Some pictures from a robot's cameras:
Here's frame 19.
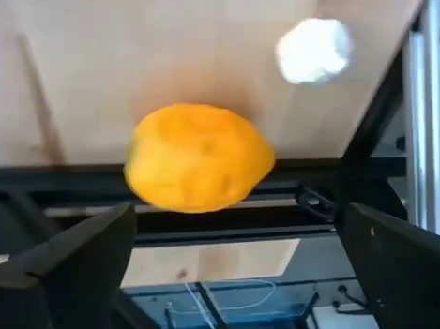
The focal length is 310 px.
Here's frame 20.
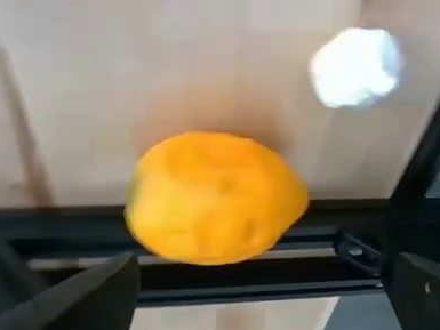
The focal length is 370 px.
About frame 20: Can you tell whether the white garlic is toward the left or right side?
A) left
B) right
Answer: B
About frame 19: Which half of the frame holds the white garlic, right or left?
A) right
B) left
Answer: A
